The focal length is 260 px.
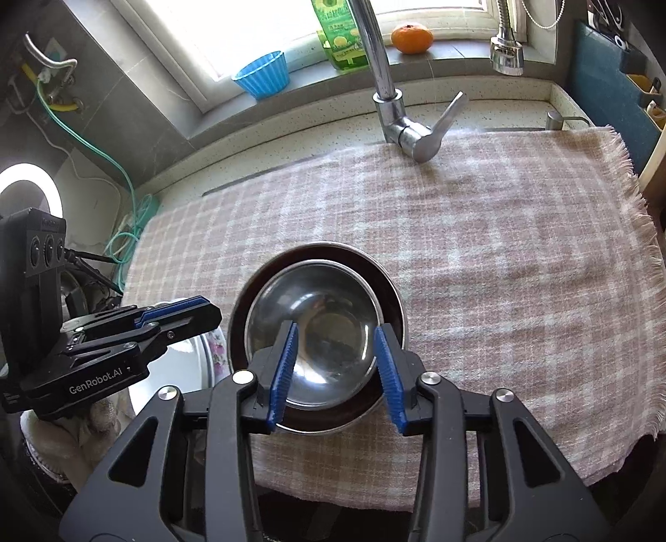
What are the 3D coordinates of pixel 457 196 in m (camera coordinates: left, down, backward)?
(-0.137, -0.074, -0.254)

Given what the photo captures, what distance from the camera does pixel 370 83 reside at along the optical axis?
1.200ft

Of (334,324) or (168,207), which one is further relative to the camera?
(168,207)

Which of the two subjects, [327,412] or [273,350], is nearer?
[273,350]

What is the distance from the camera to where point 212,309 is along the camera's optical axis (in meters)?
0.163

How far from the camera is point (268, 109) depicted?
421 mm

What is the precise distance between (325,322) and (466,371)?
0.131 metres

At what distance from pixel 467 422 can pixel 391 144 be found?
327 millimetres

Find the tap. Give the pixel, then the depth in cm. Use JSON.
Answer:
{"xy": [399, 124], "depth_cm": 27.4}

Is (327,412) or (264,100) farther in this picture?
(264,100)

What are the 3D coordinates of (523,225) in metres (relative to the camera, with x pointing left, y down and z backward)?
(-0.200, -0.040, -0.215)

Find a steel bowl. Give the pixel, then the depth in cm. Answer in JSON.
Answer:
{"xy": [320, 329], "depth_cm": 20.3}

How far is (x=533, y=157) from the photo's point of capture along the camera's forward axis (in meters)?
0.236

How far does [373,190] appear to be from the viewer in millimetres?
294

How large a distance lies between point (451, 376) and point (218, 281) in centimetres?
29.7

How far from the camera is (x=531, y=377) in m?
0.161

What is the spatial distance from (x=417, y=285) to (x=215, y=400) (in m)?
0.205

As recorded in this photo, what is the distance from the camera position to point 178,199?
529 millimetres

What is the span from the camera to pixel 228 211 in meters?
0.376

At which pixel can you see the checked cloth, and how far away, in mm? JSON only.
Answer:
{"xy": [499, 259], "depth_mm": 213}
